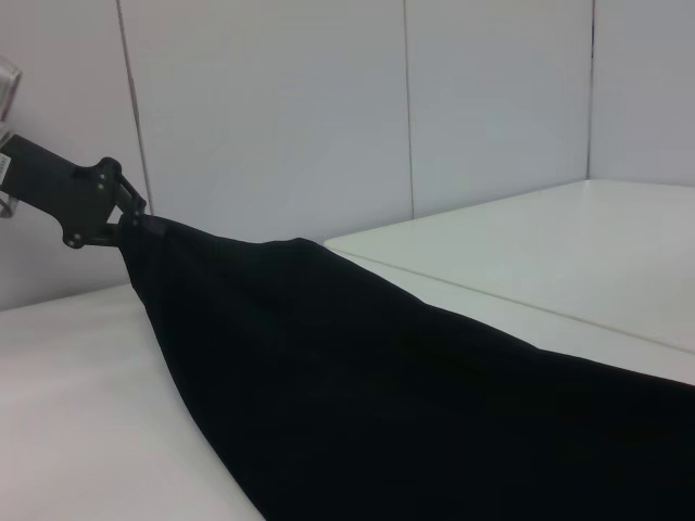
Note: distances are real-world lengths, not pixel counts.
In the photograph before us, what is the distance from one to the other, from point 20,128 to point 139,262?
0.193 m

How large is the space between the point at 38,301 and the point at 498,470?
1.837ft

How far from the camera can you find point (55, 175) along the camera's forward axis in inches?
22.51

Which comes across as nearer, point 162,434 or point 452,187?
point 162,434

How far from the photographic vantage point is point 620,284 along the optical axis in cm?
62.3

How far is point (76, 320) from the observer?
0.638 metres

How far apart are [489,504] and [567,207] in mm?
746

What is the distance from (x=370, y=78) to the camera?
89.4 centimetres

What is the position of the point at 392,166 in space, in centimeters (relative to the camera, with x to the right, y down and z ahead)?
(5.5, -13.8, 94.7)

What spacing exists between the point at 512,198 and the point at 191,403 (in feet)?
2.536

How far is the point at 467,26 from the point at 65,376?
73.8 centimetres

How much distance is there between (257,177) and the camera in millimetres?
832

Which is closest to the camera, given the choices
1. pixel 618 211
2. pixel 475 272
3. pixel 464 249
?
pixel 475 272

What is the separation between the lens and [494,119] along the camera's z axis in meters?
1.036

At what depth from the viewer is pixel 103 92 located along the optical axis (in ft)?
2.336

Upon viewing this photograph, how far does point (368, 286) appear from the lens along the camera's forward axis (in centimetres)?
62.1

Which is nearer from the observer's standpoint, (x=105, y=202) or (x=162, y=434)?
(x=162, y=434)

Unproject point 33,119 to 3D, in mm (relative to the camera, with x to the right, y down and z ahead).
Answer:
(-329, -146, 681)

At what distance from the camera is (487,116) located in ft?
3.365

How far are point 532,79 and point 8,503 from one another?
950 mm

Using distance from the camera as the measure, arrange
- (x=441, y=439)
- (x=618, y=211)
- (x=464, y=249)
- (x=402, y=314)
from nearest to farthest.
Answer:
(x=441, y=439) → (x=402, y=314) → (x=464, y=249) → (x=618, y=211)

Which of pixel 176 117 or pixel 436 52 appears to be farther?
pixel 436 52

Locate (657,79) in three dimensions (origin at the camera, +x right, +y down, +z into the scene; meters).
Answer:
(0.474, -0.286, 1.039)
